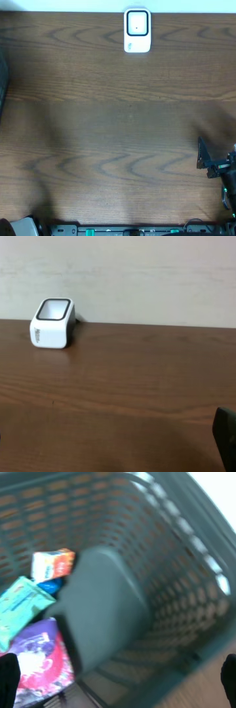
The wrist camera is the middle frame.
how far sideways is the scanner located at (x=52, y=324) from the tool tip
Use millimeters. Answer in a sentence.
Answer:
The horizontal offset in the image from the tool tip to the scanner located at (x=52, y=324) is 112 millimeters left.
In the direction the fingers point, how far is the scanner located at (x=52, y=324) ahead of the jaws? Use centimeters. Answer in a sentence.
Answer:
Depth-wise, along the approach, the scanner located at (x=52, y=324) lies in front of the fingers by 38.8 centimeters.
